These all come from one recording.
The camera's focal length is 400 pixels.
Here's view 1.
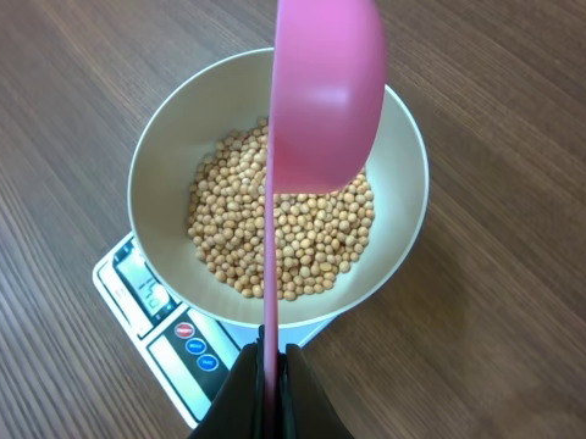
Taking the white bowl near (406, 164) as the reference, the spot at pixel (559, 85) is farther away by 104 mm.
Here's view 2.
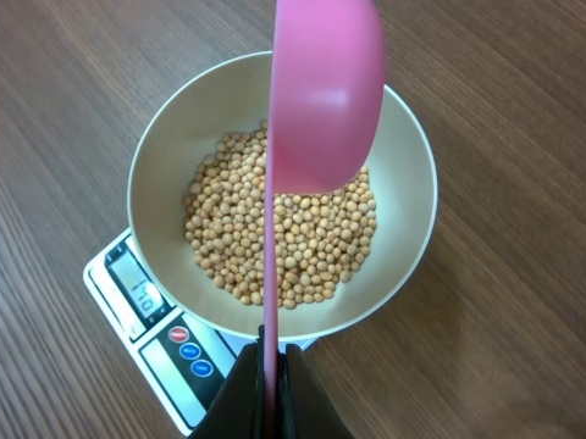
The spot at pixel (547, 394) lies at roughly 272 mm from the camera.
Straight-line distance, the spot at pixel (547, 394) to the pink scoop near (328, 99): 275 mm.
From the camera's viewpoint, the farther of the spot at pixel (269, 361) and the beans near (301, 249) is the beans near (301, 249).
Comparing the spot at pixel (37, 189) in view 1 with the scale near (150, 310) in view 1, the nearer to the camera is the scale near (150, 310) in view 1.
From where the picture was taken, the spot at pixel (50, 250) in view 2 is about 314 mm away.
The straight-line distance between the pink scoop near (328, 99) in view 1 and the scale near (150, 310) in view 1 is 237 mm.
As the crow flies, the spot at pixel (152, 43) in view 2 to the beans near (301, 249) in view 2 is 262 mm.
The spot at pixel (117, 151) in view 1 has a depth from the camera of 350 mm.
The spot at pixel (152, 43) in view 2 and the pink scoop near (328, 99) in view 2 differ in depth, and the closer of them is the pink scoop near (328, 99) in view 2.
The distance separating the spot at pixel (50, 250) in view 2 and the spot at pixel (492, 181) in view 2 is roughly 359 mm.
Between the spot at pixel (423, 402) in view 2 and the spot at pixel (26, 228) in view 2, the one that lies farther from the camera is the spot at pixel (26, 228) in view 2.
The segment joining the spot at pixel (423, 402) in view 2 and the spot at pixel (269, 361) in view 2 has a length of 235 mm.
